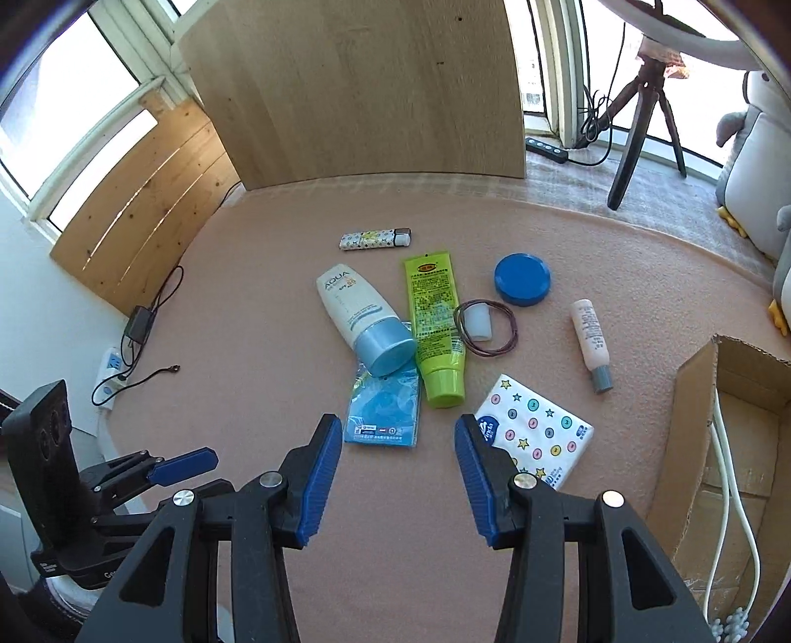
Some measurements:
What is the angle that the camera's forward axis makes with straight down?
35°
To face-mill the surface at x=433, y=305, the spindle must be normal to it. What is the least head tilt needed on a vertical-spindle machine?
4°
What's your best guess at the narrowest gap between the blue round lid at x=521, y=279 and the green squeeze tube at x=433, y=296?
34 mm
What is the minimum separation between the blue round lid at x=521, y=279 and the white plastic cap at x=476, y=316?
17 mm
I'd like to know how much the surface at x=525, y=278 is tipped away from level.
3°
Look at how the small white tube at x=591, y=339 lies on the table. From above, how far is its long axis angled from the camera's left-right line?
86°
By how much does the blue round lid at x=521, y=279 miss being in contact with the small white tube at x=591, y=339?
25 mm
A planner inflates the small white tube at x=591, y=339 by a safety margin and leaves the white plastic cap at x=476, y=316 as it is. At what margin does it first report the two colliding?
67 mm
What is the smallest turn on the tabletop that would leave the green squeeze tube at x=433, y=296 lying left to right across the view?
86°
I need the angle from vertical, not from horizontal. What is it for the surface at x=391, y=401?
85°
